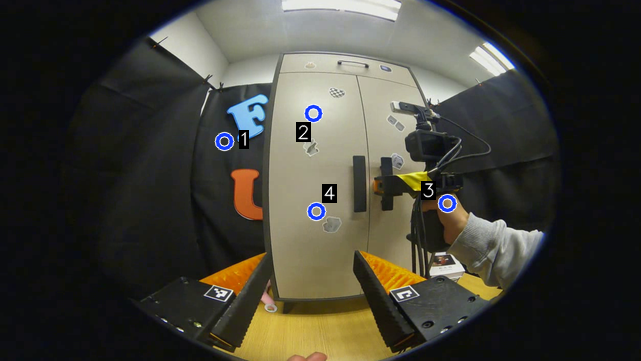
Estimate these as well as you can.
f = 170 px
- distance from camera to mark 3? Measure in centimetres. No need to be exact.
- Approximately 17 cm
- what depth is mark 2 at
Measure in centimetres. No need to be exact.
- Approximately 39 cm
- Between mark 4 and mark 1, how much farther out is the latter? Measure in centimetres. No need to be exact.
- Approximately 41 cm
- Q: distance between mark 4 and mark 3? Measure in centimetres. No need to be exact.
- Approximately 27 cm
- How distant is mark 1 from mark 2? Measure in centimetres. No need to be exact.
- Approximately 65 cm
